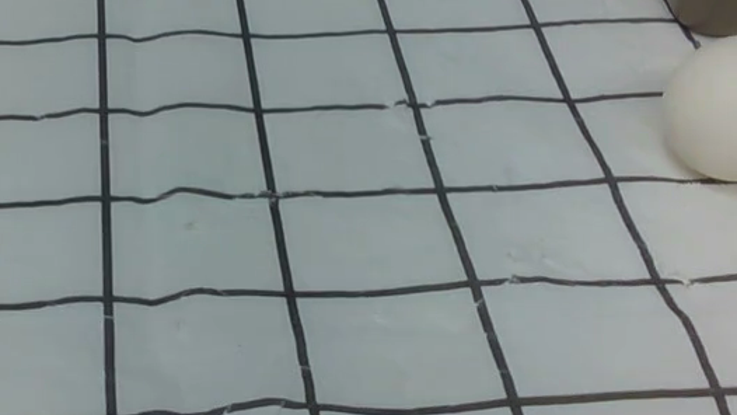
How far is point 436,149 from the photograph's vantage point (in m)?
0.38

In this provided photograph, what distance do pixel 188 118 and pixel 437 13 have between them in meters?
0.10

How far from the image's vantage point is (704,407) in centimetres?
31.6

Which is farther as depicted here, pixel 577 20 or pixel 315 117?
pixel 577 20

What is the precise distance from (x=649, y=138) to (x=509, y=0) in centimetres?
8.0

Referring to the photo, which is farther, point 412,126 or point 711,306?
point 412,126

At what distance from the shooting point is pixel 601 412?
31.1 cm

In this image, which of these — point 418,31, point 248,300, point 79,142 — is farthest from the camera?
point 418,31

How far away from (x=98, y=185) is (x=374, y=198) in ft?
0.26

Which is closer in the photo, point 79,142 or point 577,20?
point 79,142

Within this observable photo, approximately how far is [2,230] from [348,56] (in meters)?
0.13

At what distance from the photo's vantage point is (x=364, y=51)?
0.42 metres

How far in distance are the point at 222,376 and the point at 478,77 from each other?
0.494ft

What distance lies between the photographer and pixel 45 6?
0.42m

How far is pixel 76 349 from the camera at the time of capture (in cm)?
30.7

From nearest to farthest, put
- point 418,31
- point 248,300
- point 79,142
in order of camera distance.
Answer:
point 248,300, point 79,142, point 418,31

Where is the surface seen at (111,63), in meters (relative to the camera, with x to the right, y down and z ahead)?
(-0.082, -0.046, 0.399)

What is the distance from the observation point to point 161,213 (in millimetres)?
348

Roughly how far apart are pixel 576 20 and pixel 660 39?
2.8 centimetres

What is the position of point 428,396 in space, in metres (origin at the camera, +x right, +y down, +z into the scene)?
(0.014, 0.045, 0.309)

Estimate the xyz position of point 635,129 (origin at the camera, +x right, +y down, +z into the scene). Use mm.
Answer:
(79, -23, 397)

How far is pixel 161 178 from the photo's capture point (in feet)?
1.18

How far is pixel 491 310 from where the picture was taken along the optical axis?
33.3 centimetres
